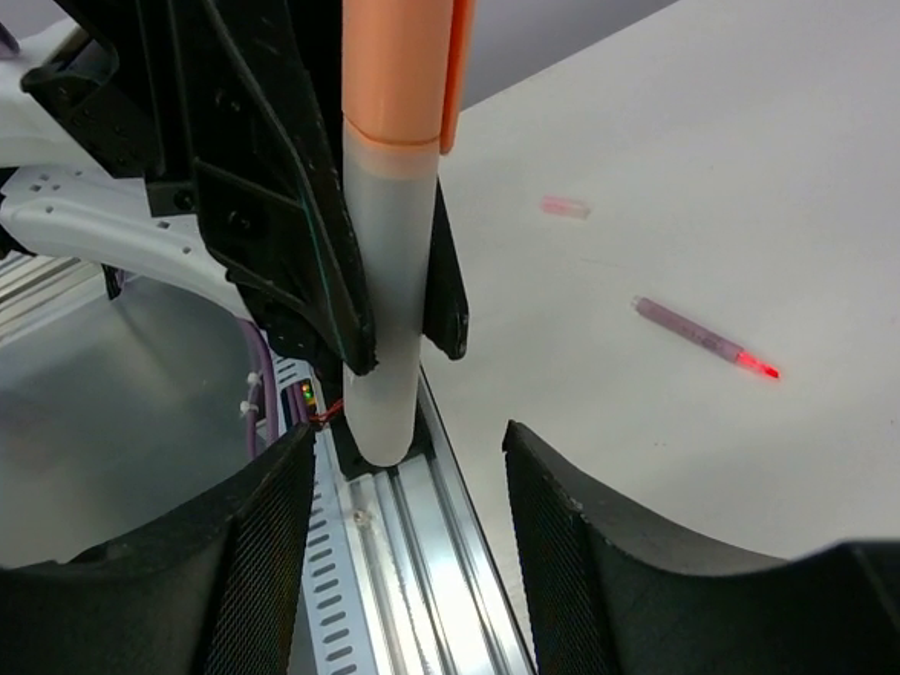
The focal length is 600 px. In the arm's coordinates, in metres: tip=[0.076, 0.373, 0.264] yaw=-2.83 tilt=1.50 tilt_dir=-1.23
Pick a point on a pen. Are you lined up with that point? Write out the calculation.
Pen: pixel (407, 34)
Where the gripper would land if lowered vertically: (408, 439)
Error right in the image ~ 0.030 m
Error up in the image ~ 0.020 m
Image right, in the arm's axes = (cos(yaw), sin(yaw)) = (cos(-2.83), sin(-2.83)) = (-0.952, -0.307)
Image up, in the arm's axes = (-sin(yaw), cos(yaw)) = (0.307, -0.952)
Move = error right * image right + error up * image up = 0.030 * (-0.952, -0.307) + 0.020 * (0.307, -0.952) = (-0.022, -0.028) m
Target = tip + move = (0.076, 0.373) + (-0.022, -0.028) = (0.054, 0.345) m
Length of the move = sqrt((-0.022)**2 + (-0.028)**2) = 0.036 m
Lined up (within 0.02 m)? 0.036 >= 0.02, so no
